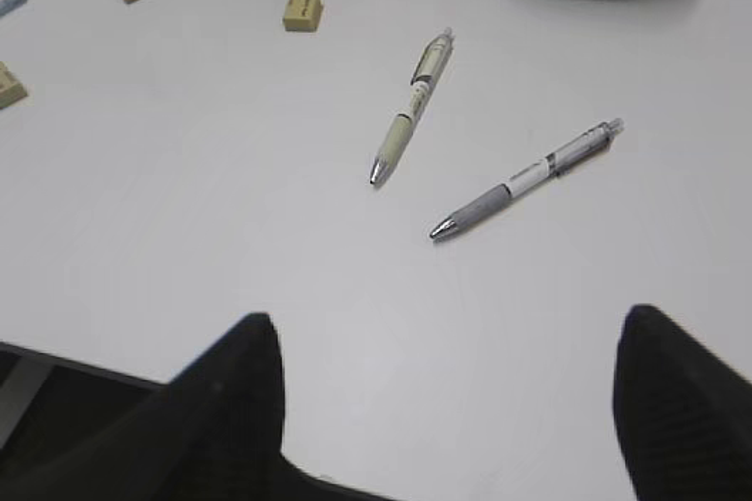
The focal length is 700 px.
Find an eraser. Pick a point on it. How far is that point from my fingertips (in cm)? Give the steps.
Where the fingertips would meet: pixel (451, 363), depth ≈ 12.1 cm
Eraser: pixel (305, 4), depth ≈ 50.4 cm
Ahead = object depth − fingertip depth = 50.4 − 12.1 = 38.3 cm
Right of the fingertips ≈ -10.9 cm
Down from the fingertips ≈ -17.8 cm
Distance = √(ahead² + right² + down²) = √(38.3² + (-10.9)² + (-17.8)²) = 43.6 cm
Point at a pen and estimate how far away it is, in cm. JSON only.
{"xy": [600, 137], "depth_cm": 42.4}
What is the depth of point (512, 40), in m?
0.49
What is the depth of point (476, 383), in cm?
34.3
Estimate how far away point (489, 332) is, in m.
0.36
